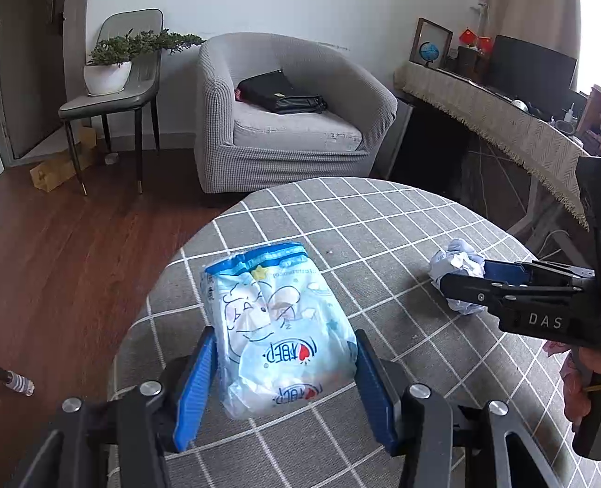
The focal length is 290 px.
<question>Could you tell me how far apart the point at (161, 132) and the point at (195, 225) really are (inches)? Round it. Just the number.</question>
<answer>30</answer>
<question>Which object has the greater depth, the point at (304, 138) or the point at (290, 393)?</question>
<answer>point at (304, 138)</answer>
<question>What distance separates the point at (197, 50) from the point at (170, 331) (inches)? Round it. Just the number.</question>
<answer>57</answer>
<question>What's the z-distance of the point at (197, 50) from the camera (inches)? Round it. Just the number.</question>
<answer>43</answer>
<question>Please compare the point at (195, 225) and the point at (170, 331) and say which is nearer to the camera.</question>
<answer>point at (170, 331)</answer>
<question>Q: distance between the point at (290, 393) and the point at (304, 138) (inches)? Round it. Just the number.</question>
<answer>37</answer>
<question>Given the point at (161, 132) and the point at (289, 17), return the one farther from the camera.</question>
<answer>point at (161, 132)</answer>
